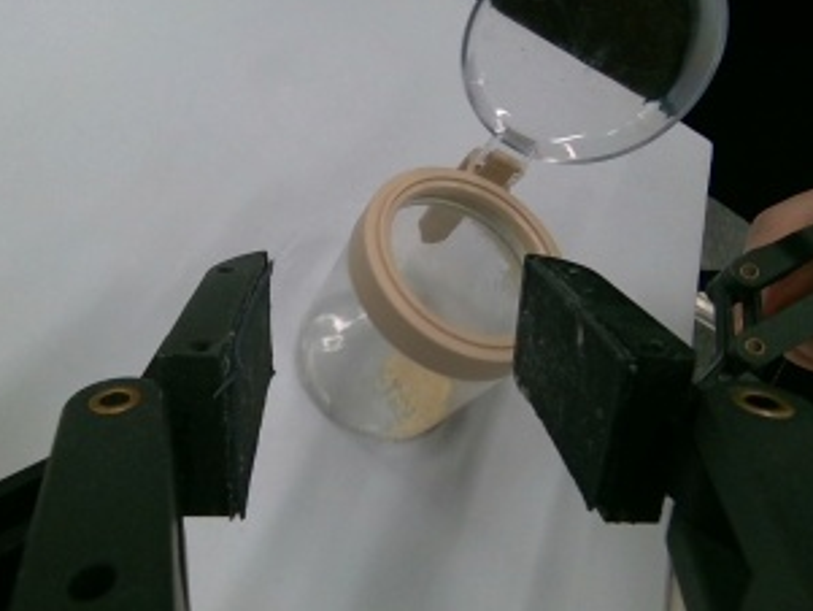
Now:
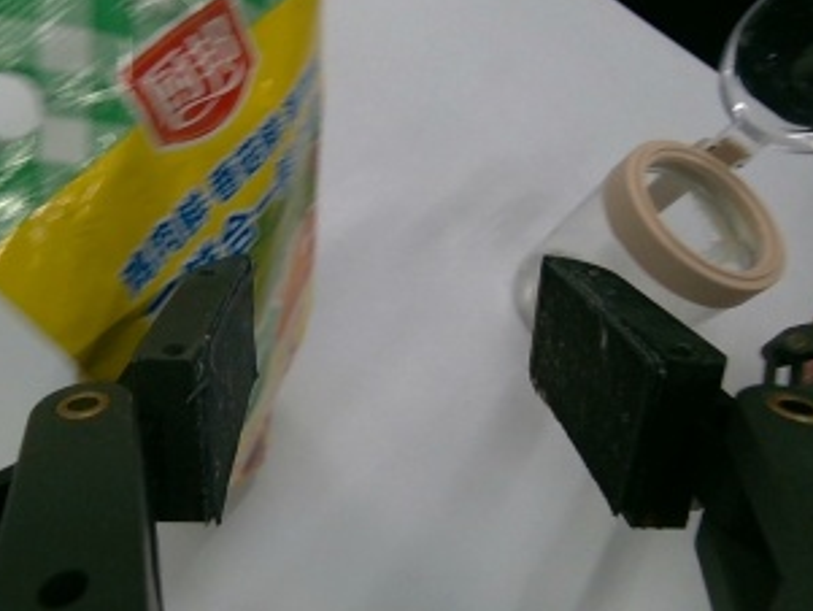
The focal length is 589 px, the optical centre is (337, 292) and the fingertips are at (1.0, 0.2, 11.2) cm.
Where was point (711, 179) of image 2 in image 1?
[485, 205]
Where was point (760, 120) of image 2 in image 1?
[523, 127]
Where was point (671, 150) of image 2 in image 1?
[432, 179]
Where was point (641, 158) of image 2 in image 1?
[390, 196]
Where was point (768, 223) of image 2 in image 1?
[546, 245]
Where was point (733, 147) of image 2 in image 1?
[502, 161]
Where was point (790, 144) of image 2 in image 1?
[556, 155]
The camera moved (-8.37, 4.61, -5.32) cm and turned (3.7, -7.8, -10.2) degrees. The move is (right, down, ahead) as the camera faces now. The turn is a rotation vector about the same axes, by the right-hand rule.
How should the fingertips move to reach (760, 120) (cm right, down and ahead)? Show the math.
In image 1: (523, 127)
Lens distortion: small
Without the rotation = (523, 127) rotated by (-3.7, 7.8, 10.2) degrees = (637, 203)
Disparity in x = 637 − 760 = -123 px
Pixels from centre = 637 − 337 = 300 px
Depth = (focal length × move right − pixels from centre × move ahead) ÷ disparity = (589 × (-8.37) − 300 × (-5.32)) ÷ (-123) = (-4929.93 − (-1596)) ÷ (-123) = -3333.93 ÷ (-123) = 27.1 cm
Right of the camera ≈ 19.7 cm
Down from the camera ≈ -8.0 cm
Offset = (right, down, depth) − fingertips = (19.7, -8.0, 27.1) − (1.0, 0.2, 11.2) = (18.7, -8.2, 15.9) cm
Between the fingers? no
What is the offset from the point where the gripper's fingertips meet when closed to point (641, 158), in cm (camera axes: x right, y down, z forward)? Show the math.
In image 1: (390, 196)
Lens distortion: small
Without the rotation = (390, 196) rotated by (-3.7, 7.8, 10.2) degrees = (484, 251)
Disparity in x = 484 − 641 = -157 px
Pixels from centre = 484 − 337 = 147 px
Depth = (focal length × move right − pixels from centre × move ahead) ÷ disparity = (589 × (-8.37) − 147 × (-5.32)) ÷ (-157) = (-4929.93 − (-782.04)) ÷ (-157) = -4147.89 ÷ (-157) = 26.4 cm
Right of the camera = (x − centre x) × depth ÷ focal length = (641 − 337) × 26.4 ÷ 589 = 13.6 cm
Down from the camera = (y − centre y) × depth ÷ focal length = (158 − 292) × 26.4 ÷ 589 = -6.0 cm
Offset = (right, down, depth) − fingertips = (13.6, -6.0, 26.4) − (1.0, 0.2, 11.2) = (12.6, -6.2, 15.2) cm
Between the fingers? no
